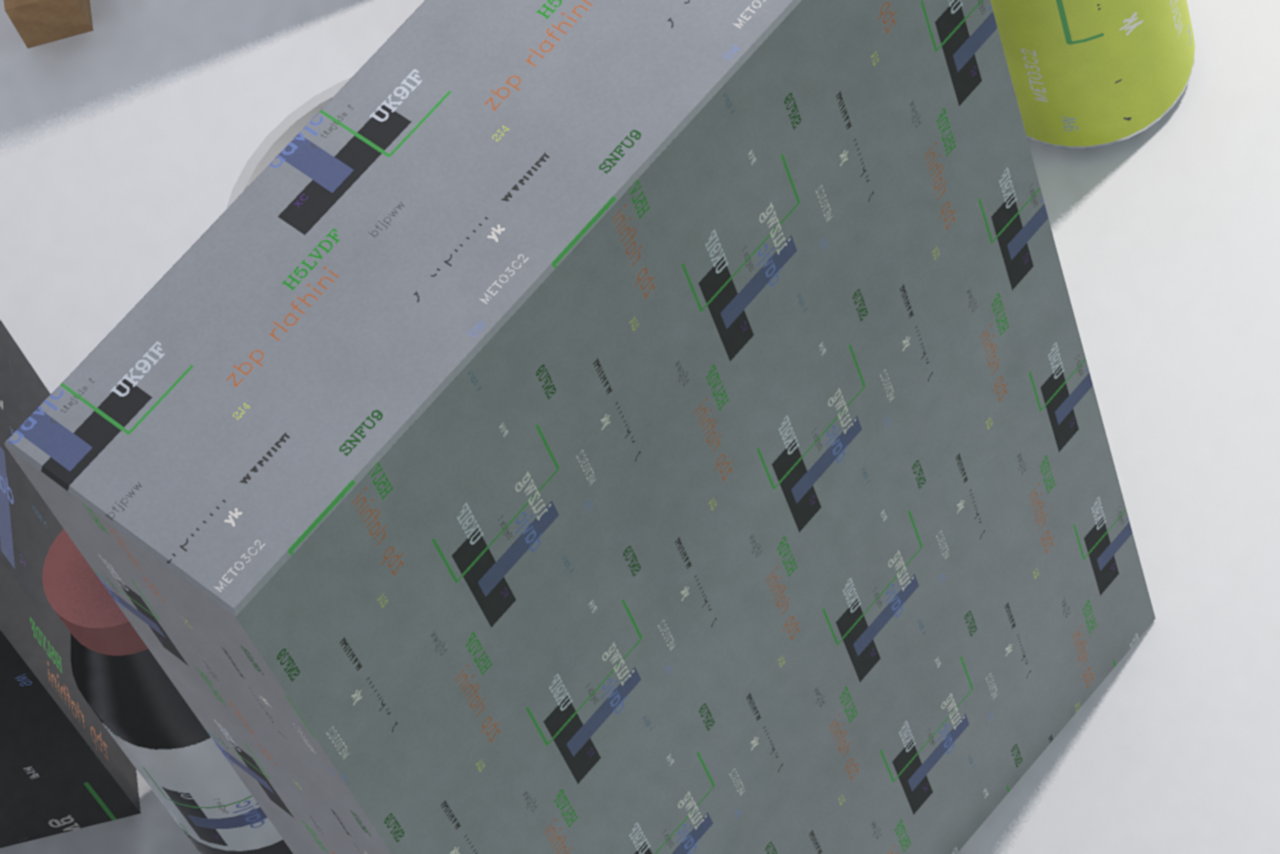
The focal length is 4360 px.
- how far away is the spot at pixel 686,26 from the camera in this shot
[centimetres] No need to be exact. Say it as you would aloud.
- seventy-four centimetres
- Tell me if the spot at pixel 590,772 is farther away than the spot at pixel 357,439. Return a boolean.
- true
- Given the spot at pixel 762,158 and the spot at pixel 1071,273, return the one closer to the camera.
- the spot at pixel 762,158
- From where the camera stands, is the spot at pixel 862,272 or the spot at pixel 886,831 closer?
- the spot at pixel 862,272
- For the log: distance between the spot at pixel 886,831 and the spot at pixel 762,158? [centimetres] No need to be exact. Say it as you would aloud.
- twenty-three centimetres
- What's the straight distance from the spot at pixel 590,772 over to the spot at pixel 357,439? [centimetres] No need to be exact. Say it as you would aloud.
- thirteen centimetres
